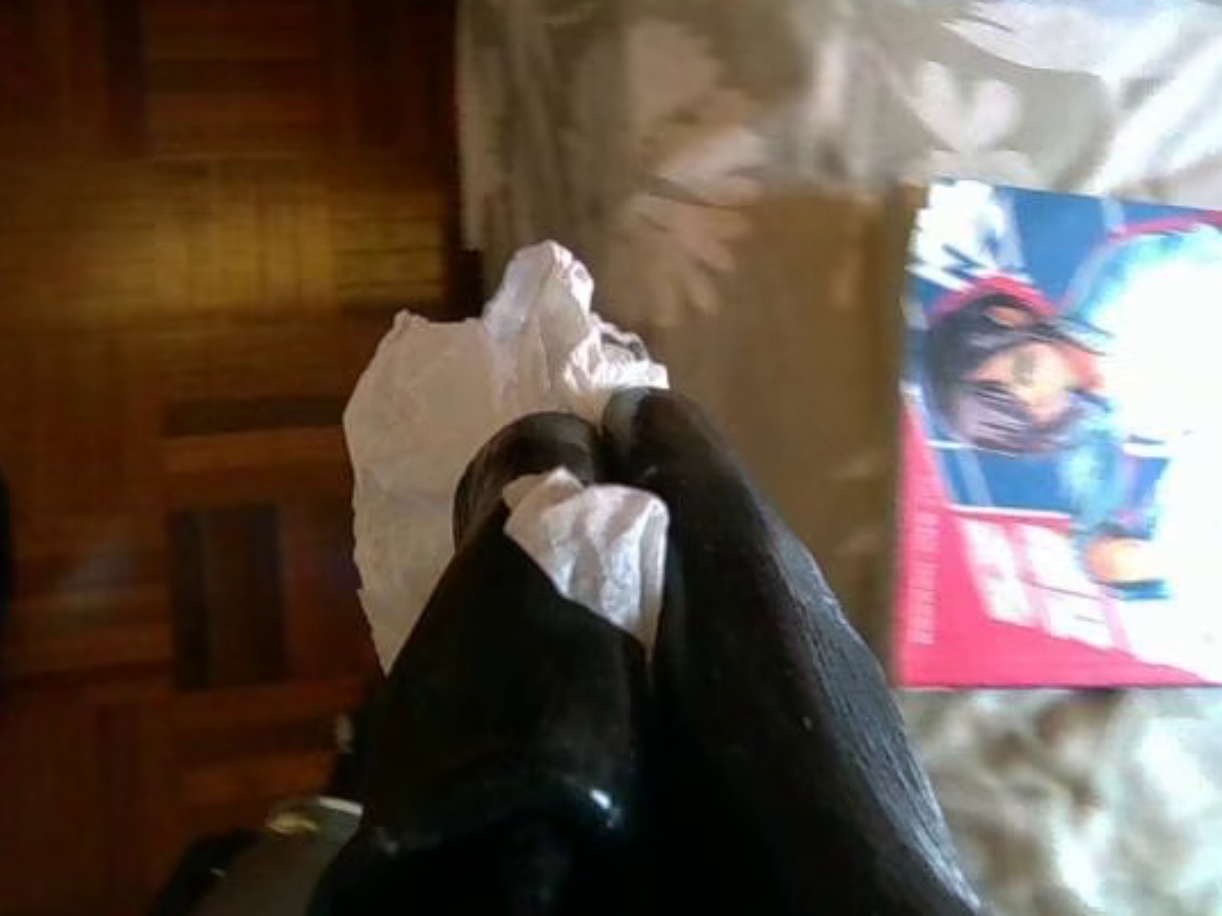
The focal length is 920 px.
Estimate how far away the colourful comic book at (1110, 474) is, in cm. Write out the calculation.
Physical size ≈ 15.4 cm
Edges: (1110, 199), (1110, 684)
Apparent size = 684 − 199 = 485 px
Distance from the camera = focal length × physical size ÷ apparent size = 920 × 15.4 ÷ 485 = 29.2 cm
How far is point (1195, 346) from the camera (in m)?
0.297
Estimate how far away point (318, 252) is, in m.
0.731
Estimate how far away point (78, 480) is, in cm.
67.2
